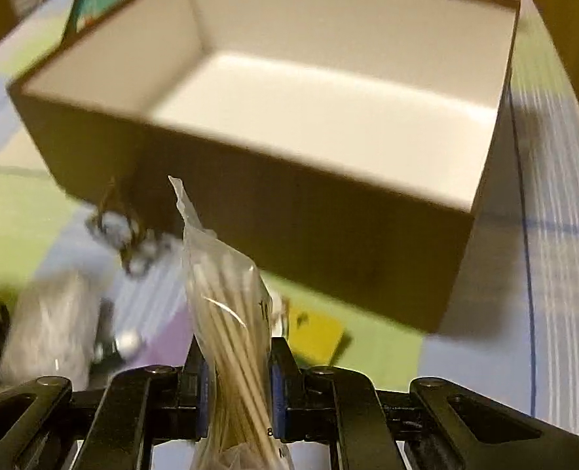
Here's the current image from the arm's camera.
more remote of the point at (137, 107) and the point at (576, 383): The point at (137, 107).
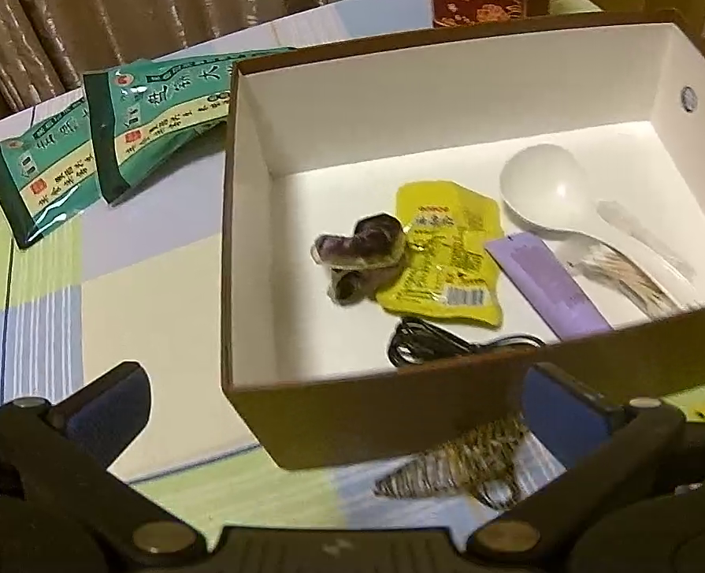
more remote of the point at (603, 341) and the point at (27, 33): The point at (27, 33).
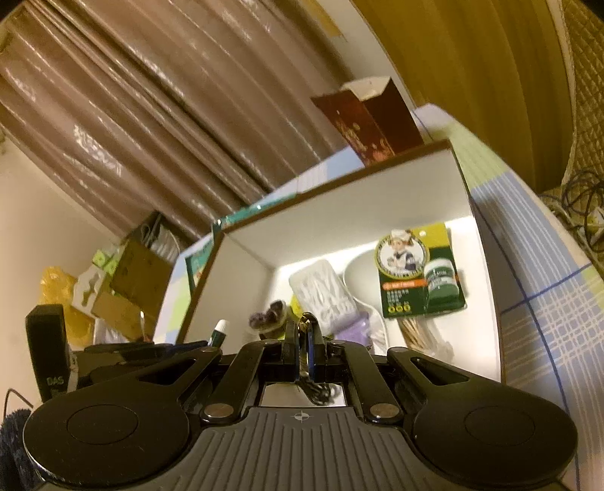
more remote of the point at (320, 187) and the point at (95, 361): The point at (320, 187).
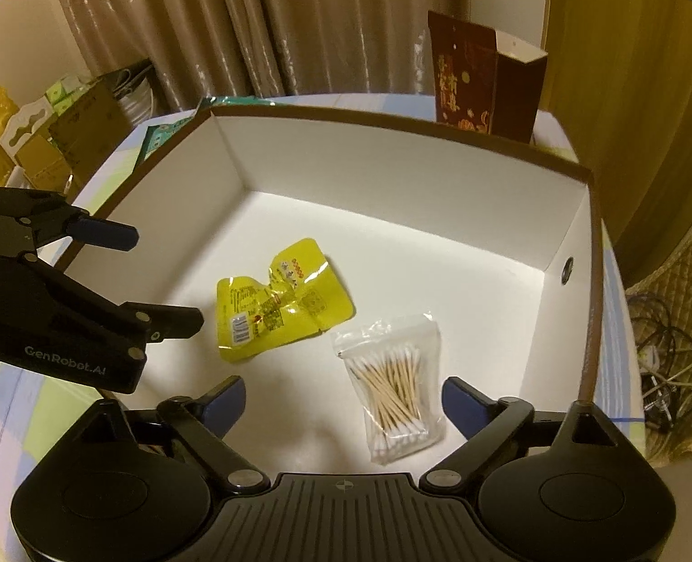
more remote of the point at (533, 58) and the point at (563, 344): The point at (533, 58).
